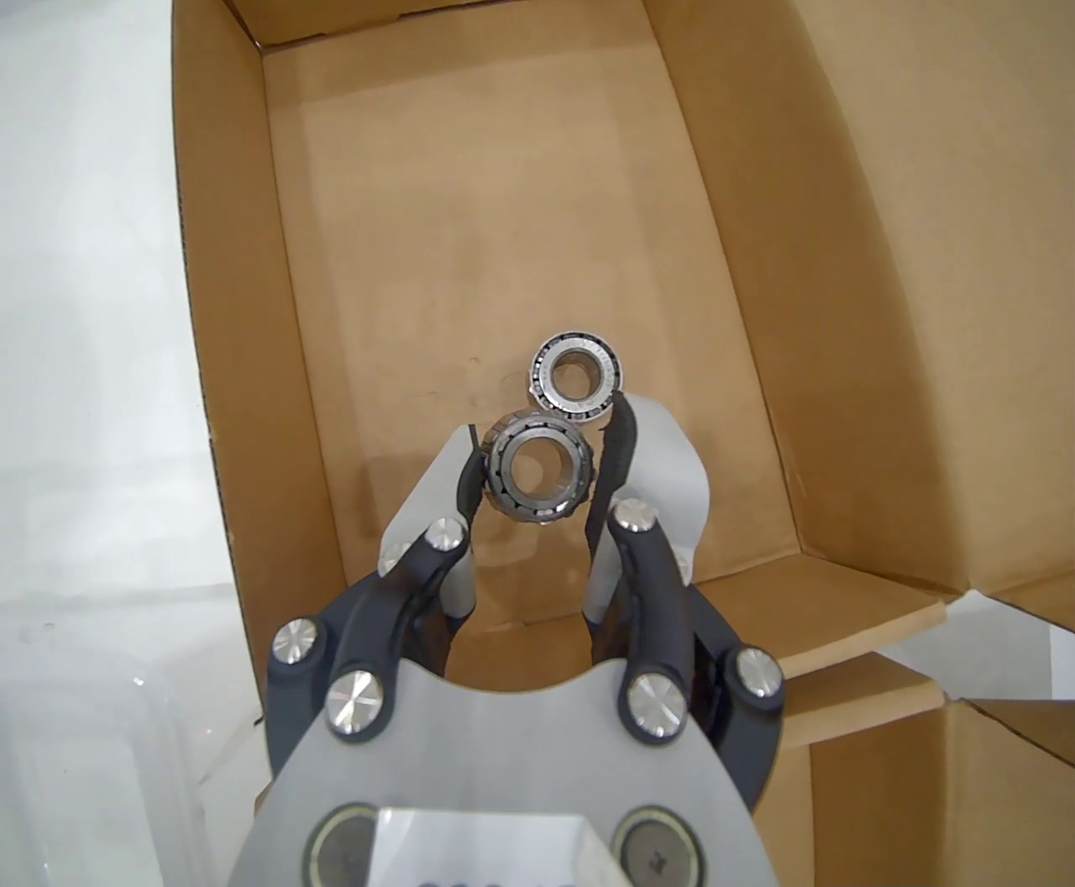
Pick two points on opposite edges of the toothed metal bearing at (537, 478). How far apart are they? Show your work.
Physical size ≈ 3.4 cm
Edge pixels: (537, 409), (537, 522)
Size in the image = 522 - 409 = 113 px
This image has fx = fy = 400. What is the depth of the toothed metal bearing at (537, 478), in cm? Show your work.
Depth = focal length * physical size / size in the image = 400 * 3.4 / 113 = 12.0 cm
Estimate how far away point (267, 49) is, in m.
0.18
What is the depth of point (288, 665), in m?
0.07
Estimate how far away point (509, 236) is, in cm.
17.8
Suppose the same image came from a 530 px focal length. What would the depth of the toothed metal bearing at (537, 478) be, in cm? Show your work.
Depth = focal length * physical size / size in the image = 530 * 3.4 / 113 = 15.9 cm
